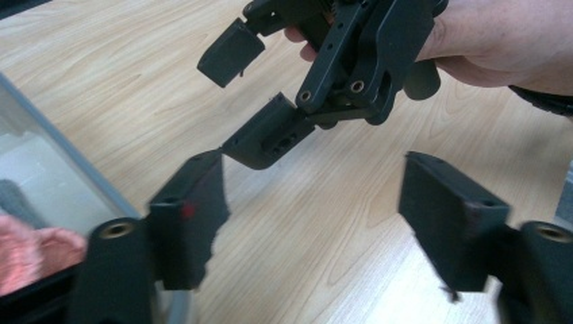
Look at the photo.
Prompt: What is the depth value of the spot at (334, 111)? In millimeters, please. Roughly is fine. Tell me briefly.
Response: 116 mm, roughly.

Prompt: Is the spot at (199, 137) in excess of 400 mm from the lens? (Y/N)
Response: N

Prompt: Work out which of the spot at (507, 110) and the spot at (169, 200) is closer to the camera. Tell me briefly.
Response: The spot at (169, 200) is the nearer one.

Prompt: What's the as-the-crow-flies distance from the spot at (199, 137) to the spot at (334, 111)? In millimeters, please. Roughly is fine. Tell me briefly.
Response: I get 195 mm.

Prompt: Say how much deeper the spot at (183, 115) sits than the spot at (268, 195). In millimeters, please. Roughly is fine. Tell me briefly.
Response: Estimated 39 mm.

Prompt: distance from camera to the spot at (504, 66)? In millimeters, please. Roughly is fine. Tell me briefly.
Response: The camera is 150 mm from the spot at (504, 66).

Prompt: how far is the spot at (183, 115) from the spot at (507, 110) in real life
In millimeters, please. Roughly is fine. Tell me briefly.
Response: Straight line: 361 mm.

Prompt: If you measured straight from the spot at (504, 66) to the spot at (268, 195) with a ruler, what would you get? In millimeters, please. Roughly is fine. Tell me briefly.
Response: They're about 183 mm apart.

